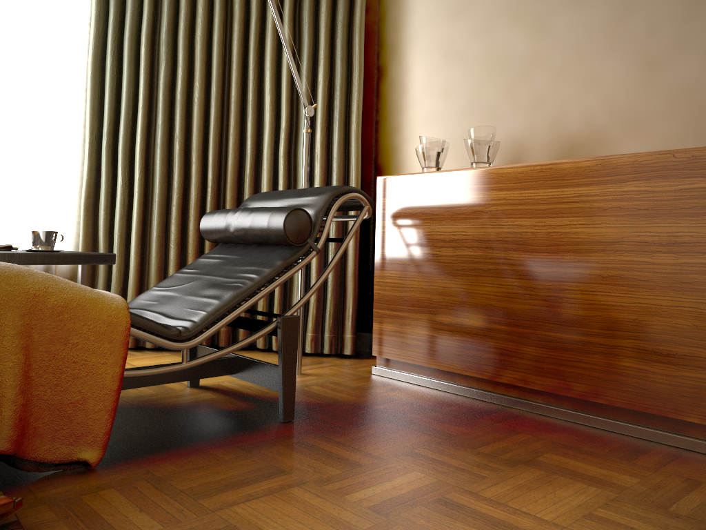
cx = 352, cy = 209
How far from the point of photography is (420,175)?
2.60 m

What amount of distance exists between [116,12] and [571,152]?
246 cm

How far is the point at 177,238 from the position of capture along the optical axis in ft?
10.5

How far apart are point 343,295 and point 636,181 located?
1675mm

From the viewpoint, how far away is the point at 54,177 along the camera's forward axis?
3.27 metres

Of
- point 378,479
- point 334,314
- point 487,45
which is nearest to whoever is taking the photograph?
point 378,479

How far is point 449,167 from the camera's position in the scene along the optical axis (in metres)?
3.05

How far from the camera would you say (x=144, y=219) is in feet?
10.6

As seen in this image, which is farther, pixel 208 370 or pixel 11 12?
pixel 11 12

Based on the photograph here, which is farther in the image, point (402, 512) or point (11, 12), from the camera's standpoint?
point (11, 12)

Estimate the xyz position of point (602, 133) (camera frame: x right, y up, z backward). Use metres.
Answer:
(1.02, 0.31, -2.49)

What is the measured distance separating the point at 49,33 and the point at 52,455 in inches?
98.4

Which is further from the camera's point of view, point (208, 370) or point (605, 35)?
point (605, 35)

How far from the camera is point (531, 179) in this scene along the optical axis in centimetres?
222

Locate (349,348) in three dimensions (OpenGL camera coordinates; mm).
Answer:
(-19, -706, -3105)

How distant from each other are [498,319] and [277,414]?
878 mm

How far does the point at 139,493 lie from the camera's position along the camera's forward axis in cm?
138

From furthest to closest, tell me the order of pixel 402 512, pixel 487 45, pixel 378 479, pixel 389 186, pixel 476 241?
pixel 487 45 → pixel 389 186 → pixel 476 241 → pixel 378 479 → pixel 402 512

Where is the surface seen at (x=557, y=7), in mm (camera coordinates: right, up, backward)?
(897, 890, -2673)

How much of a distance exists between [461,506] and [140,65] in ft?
9.07

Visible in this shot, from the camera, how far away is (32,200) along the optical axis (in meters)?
3.19

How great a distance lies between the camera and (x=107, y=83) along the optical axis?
327cm

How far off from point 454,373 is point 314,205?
908 mm
